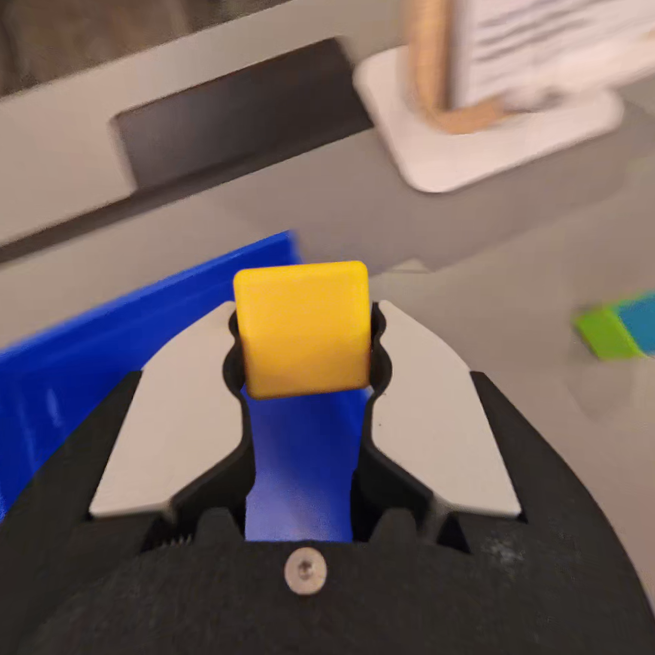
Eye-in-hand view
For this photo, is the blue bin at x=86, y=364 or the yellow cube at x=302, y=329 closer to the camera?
The yellow cube, by the look of it.
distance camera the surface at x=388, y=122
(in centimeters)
34.9 cm.
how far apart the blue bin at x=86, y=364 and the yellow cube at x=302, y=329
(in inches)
Around 8.8 in, point to point.
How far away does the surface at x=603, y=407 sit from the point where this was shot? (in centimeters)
Estimated at 30.4 cm.
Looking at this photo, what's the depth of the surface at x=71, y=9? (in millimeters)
1220 mm from the camera.
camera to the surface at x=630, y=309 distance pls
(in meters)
0.262 m.
